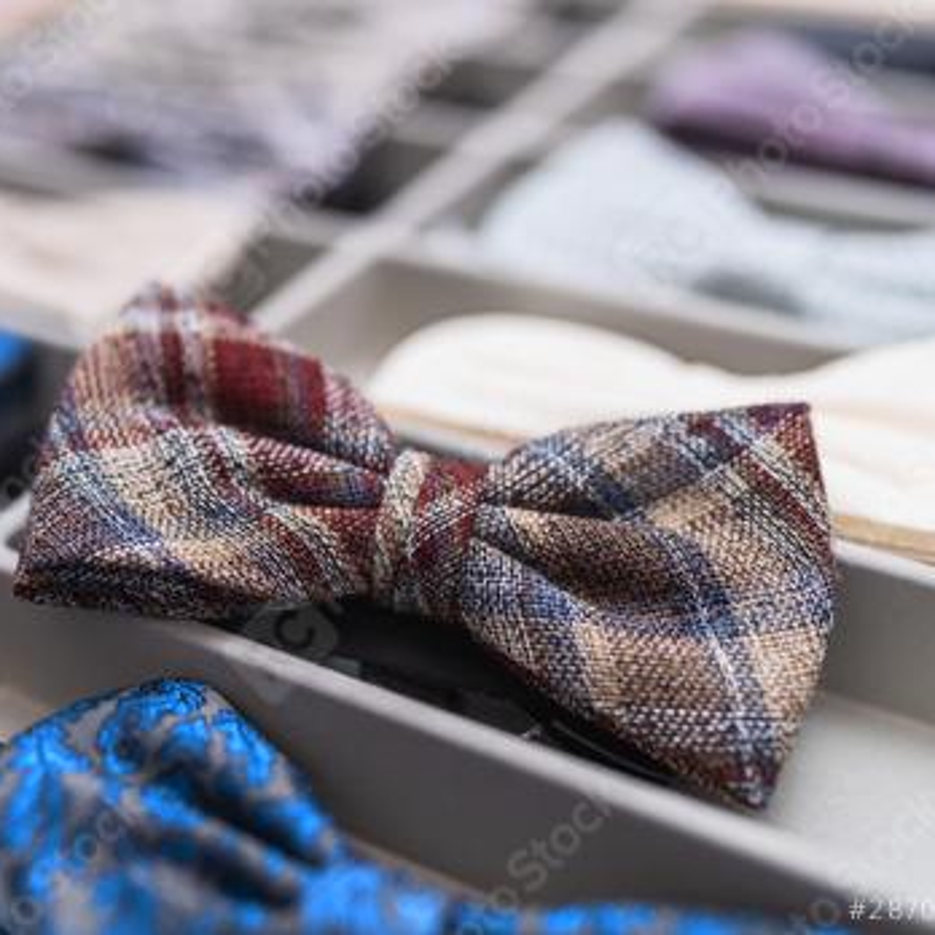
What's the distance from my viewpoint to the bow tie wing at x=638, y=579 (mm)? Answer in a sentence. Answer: Measured from the camera, the bow tie wing at x=638, y=579 is 284 mm away.
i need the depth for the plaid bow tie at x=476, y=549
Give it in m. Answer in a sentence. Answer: From the viewpoint of this photo, the plaid bow tie at x=476, y=549 is 0.286 m away.
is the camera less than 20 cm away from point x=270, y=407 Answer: nope
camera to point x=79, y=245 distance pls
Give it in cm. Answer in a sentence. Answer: From the viewpoint of this photo, point x=79, y=245 is 43.0 cm away.
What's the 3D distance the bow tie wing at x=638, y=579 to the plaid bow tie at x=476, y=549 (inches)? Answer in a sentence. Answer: The segment joining the bow tie wing at x=638, y=579 and the plaid bow tie at x=476, y=549 has a length of 0.9 in.
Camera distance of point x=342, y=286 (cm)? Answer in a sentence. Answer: In this image, the depth of point x=342, y=286 is roughly 38.5 cm.
